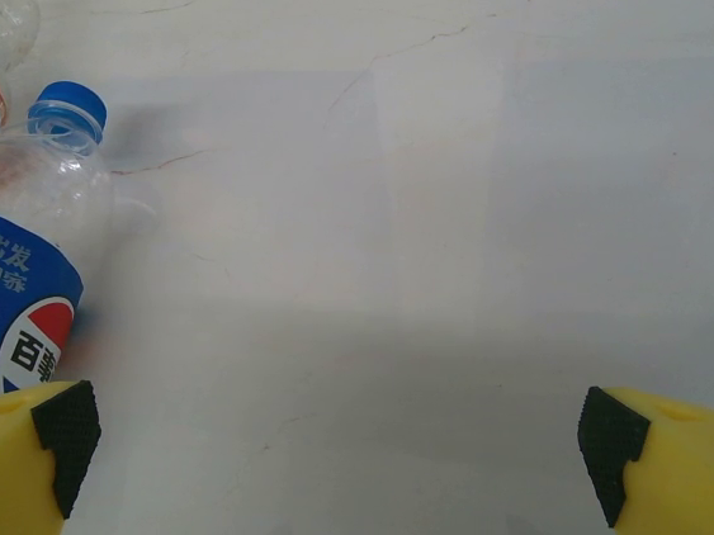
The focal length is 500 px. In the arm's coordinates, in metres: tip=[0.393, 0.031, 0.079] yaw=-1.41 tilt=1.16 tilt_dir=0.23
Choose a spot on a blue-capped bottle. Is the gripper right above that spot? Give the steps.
Blue-capped bottle: pixel (19, 206)
Going straight down, the gripper lands at: (370, 488)
Error right in the picture ≈ -0.114 m
Error up in the picture ≈ 0.080 m
Picture right, in the arm's axes = (cos(yaw), sin(yaw)) = (cos(-1.41), sin(-1.41)) = (0.160, -0.987)
Picture up, in the arm's axes = (-sin(yaw), cos(yaw)) = (0.987, 0.160)
Move = error right × picture right + error up × picture up = -0.114 × (0.160, -0.987) + 0.080 × (0.987, 0.160) = (0.061, 0.125) m
New position = tip + move = (0.393, 0.031) + (0.061, 0.125) = (0.454, 0.156) m
Distance to move = √(0.061² + 0.125²) = 0.139 m
Lined up (within 0.02 m)? 0.139 ≥ 0.02, so no
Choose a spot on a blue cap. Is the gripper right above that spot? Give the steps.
Blue cap: pixel (67, 99)
Going straight down, the gripper lands at: (370, 488)
Error right in the picture ≈ -0.125 m
Error up in the picture ≈ 0.152 m
Picture right, in the arm's axes = (cos(yaw), sin(yaw)) = (cos(-1.41), sin(-1.41)) = (0.160, -0.987)
Picture up, in the arm's axes = (-sin(yaw), cos(yaw)) = (0.987, 0.160)
Move = error right × picture right + error up × picture up = -0.125 × (0.160, -0.987) + 0.152 × (0.987, 0.160) = (0.130, 0.148) m
New position = tip + move = (0.393, 0.031) + (0.130, 0.148) = (0.523, 0.179) m
Distance to move = √(0.130² + 0.148²) = 0.197 m
Lined up (within 0.02 m)? 0.197 ≥ 0.02, so no
